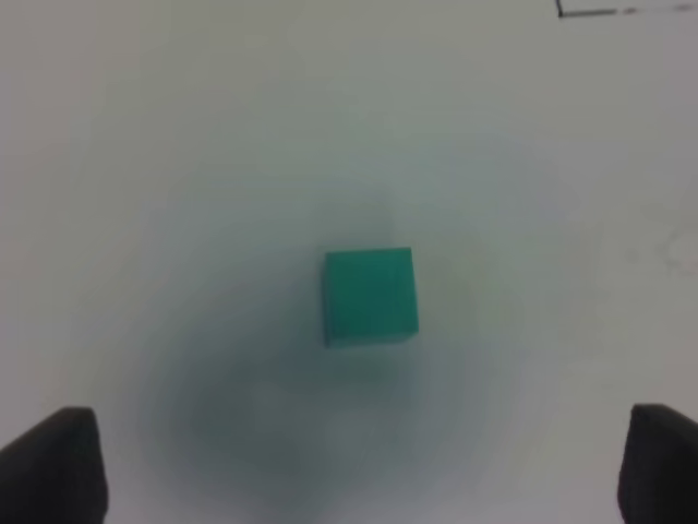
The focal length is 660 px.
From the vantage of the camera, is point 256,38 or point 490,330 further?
point 256,38

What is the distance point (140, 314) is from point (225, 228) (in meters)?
0.062

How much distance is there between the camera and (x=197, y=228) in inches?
14.01

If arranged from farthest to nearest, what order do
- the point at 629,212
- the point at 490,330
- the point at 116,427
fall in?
1. the point at 629,212
2. the point at 490,330
3. the point at 116,427

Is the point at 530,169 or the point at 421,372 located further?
the point at 530,169

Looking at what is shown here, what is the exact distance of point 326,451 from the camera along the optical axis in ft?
1.077

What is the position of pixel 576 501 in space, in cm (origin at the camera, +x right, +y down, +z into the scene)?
(11.3, 11.9, 32.9)

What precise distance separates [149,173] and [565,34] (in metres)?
0.259

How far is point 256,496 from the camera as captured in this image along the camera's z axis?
0.321m

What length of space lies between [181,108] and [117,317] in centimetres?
12.2

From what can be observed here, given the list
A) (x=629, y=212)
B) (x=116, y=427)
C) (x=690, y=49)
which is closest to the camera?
(x=116, y=427)

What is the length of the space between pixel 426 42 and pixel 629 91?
12.3 cm

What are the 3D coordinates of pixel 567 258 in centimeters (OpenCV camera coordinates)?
(12.0, 0.0, 36.3)

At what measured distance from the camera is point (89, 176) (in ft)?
1.183

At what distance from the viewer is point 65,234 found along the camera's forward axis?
351mm

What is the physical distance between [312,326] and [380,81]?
0.150 metres

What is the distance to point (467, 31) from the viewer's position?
402 millimetres

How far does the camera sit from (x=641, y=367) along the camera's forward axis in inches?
13.74

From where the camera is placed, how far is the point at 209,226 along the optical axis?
35.6cm

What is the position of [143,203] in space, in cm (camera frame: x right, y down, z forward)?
(-10.9, -3.0, 35.8)

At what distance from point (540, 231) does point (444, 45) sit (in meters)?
0.126

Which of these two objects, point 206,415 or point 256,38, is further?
point 256,38

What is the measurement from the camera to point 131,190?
36.0 centimetres
